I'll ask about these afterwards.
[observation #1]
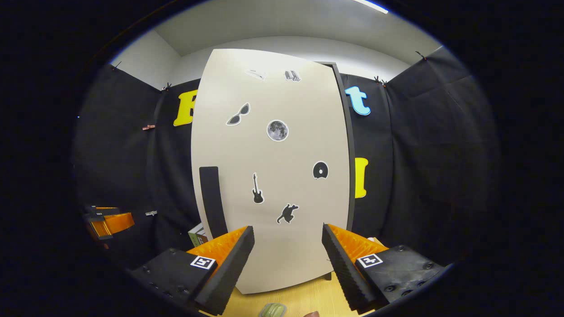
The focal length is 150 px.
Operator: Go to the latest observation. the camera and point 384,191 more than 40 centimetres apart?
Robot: Yes
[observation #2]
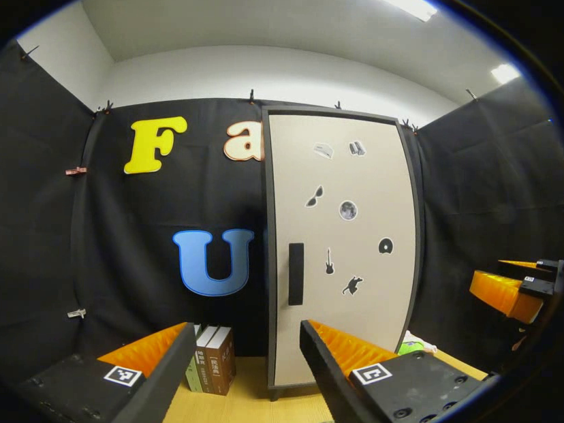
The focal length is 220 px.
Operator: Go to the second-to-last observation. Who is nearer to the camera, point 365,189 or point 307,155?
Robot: Point 307,155
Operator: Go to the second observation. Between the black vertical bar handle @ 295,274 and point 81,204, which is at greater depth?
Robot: Point 81,204
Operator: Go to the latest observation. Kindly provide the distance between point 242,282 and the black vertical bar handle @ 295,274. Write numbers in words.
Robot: Fifty centimetres
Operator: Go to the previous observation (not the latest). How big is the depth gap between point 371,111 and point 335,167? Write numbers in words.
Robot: Fifty-eight centimetres
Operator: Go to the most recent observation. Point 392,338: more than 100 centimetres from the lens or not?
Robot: No
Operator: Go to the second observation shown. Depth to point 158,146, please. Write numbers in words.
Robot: Eighty-three centimetres
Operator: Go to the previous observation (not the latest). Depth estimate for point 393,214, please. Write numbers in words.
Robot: Eighty-seven centimetres
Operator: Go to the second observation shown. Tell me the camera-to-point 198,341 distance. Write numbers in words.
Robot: Forty-nine centimetres
